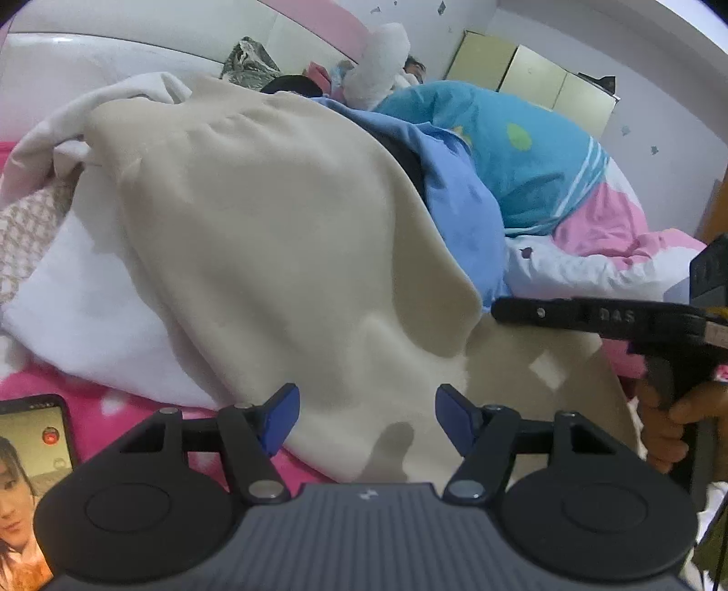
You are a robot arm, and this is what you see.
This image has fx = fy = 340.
(1) How far is pixel column 604, row 542 from me, looking through this camera? A rough figure will do.
Solution: 37 mm.
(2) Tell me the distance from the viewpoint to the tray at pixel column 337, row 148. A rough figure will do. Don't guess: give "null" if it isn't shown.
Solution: null
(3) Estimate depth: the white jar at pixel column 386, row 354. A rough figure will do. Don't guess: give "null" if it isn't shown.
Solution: null
(4) Looking at this photo, what's the depth of the light blue cloth at pixel column 460, row 214? A rough figure will do. Don't guess: give "null" if it isn't shown.
Solution: 233 mm.
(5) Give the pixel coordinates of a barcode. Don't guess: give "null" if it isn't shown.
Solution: null
